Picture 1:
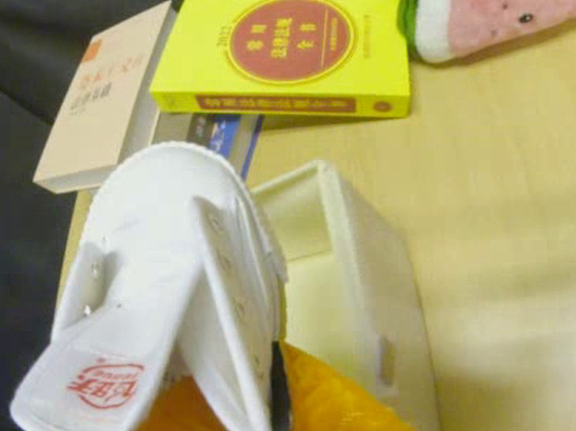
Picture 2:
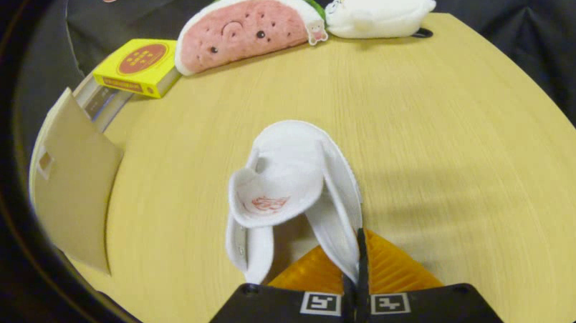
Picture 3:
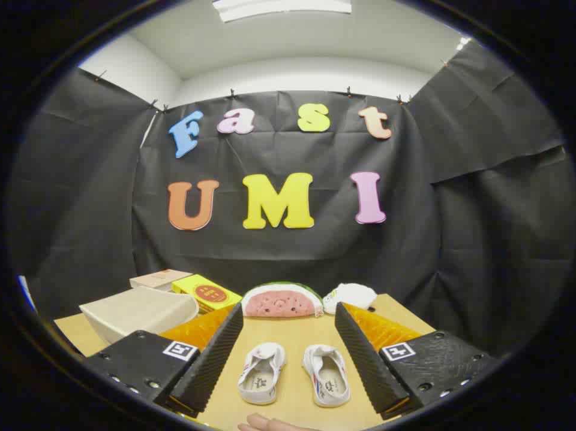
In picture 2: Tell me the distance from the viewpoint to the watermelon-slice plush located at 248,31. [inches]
It's 13.2 in away.
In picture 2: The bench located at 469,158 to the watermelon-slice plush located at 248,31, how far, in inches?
~15.6 in
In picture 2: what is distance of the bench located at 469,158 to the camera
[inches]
About 6.9 in.
